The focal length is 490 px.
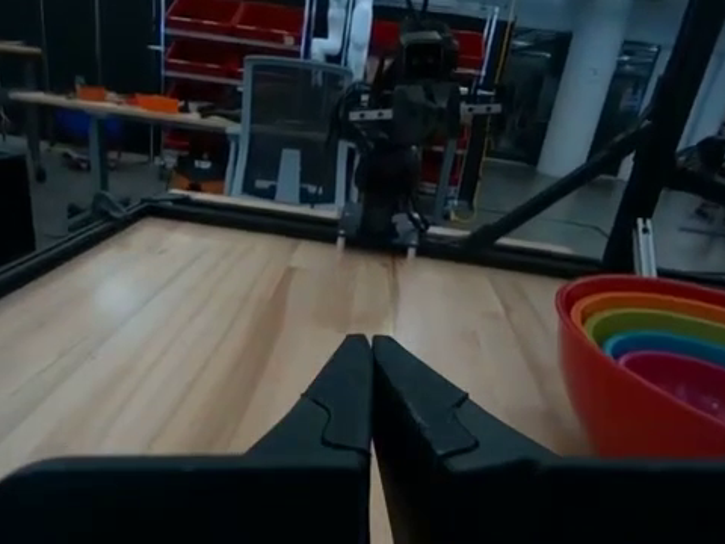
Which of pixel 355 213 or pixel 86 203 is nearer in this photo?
pixel 355 213

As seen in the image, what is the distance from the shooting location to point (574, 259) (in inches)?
31.81

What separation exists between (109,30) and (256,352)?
4361 mm

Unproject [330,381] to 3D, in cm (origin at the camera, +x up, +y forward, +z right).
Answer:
(-1.8, 8.0, -0.5)

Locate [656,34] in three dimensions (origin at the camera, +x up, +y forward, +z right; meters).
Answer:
(2.341, 4.946, 2.882)

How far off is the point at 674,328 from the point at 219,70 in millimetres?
3635

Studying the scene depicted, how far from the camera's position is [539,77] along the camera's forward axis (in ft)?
16.76

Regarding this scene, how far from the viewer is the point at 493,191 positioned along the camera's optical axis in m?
4.81

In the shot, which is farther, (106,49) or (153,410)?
(106,49)

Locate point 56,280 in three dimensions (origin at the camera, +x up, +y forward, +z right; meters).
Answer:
(-0.009, 0.523, -0.340)

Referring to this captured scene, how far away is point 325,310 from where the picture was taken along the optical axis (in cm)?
54.8

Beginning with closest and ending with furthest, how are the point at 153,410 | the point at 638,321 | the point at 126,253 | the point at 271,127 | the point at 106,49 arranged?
the point at 153,410 < the point at 638,321 < the point at 126,253 < the point at 271,127 < the point at 106,49

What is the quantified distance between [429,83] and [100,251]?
458mm

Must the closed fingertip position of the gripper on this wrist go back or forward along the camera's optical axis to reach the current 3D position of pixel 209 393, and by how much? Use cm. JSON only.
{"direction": "forward", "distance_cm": 27.2}

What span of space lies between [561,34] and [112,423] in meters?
5.70

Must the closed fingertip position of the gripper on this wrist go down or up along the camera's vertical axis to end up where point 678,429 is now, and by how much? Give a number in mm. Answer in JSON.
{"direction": "down", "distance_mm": 64}

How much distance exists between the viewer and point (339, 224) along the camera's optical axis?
806mm

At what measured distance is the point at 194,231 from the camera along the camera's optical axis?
73.5cm

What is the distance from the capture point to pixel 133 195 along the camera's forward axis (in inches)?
134.71

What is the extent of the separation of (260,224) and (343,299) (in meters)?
0.27

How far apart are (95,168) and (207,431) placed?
3432 mm

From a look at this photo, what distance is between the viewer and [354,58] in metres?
2.43

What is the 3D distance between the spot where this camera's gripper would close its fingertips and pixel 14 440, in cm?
31.8

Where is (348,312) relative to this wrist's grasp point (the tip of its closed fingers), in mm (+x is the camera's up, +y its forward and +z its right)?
(-25, 446, -22)

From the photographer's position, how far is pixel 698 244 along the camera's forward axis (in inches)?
155.95

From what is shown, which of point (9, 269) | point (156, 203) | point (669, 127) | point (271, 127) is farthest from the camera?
point (271, 127)

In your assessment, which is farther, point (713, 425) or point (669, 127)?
point (669, 127)
